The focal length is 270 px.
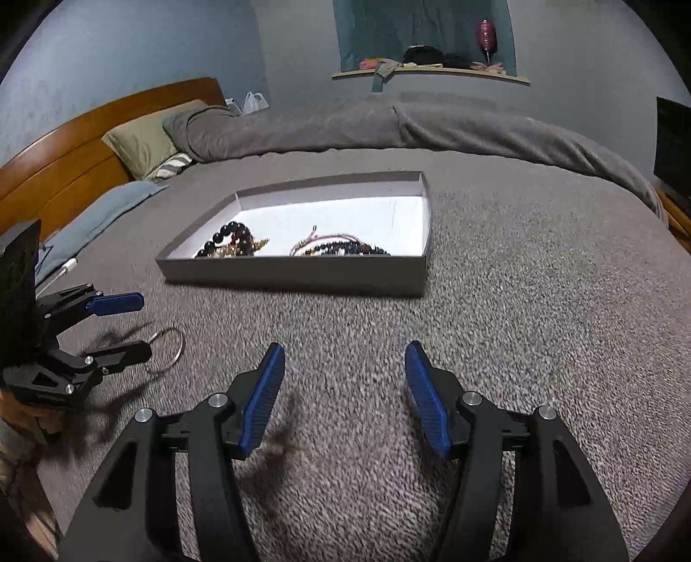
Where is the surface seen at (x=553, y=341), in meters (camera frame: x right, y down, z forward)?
(0.139, 0.038, 0.131)

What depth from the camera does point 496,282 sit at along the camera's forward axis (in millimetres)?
186

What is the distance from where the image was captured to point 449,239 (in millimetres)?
247

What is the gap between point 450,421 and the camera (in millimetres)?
67

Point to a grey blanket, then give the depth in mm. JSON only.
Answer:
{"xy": [497, 302], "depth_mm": 172}

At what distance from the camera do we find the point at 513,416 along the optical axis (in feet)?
0.21

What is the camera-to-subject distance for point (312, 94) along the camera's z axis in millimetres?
1920

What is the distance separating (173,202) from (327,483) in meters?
0.72

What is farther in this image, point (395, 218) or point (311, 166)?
point (311, 166)

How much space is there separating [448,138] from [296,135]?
1.480 feet

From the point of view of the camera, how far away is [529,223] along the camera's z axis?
0.823 ft

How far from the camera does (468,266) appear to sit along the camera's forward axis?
0.688 ft

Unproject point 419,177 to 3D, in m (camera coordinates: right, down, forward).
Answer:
(0.098, -0.136, 0.310)

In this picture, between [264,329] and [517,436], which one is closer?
[517,436]

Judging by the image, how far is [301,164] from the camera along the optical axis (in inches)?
23.44

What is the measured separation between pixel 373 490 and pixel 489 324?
0.12m

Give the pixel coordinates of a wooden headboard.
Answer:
[65,159]

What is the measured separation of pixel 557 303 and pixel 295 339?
20.0 cm

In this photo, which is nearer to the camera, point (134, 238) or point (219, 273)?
point (219, 273)
